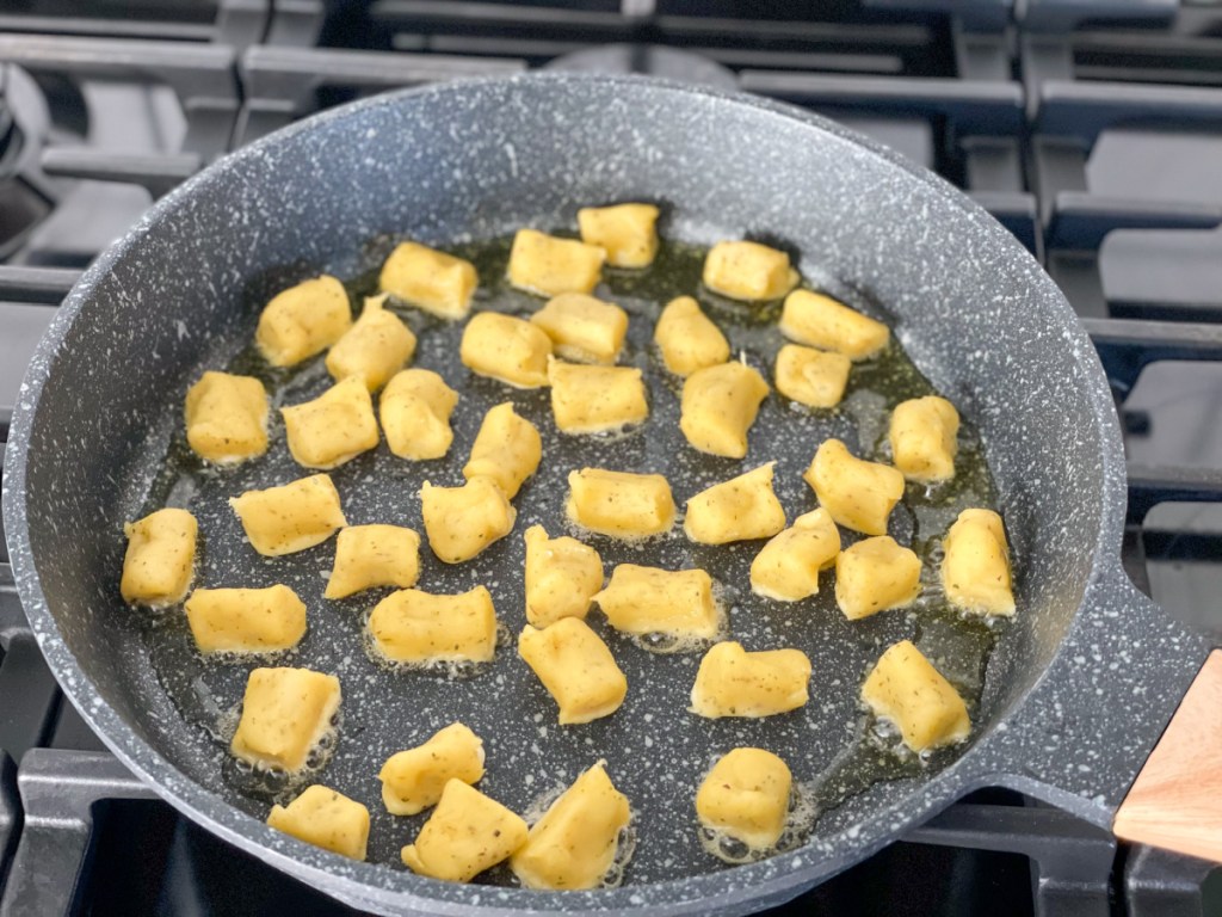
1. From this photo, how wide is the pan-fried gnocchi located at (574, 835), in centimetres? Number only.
1.9
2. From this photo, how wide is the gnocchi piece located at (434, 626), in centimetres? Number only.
1.7
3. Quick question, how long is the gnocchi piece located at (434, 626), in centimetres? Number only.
3.2
